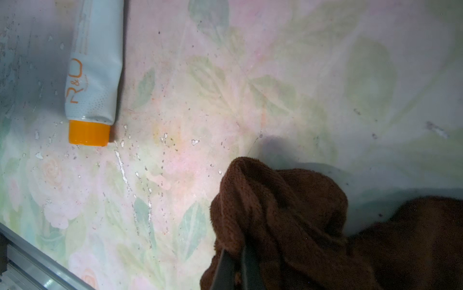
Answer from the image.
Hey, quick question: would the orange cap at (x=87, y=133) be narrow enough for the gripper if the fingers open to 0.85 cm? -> No
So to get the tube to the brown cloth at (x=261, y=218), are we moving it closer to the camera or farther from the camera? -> closer
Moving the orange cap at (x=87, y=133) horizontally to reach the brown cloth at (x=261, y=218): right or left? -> right
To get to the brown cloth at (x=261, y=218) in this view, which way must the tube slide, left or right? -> right
